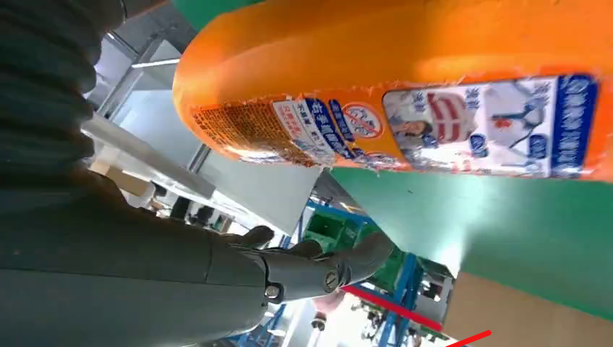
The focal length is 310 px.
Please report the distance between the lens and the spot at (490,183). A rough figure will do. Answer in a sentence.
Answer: The depth of the spot at (490,183) is 23 cm.
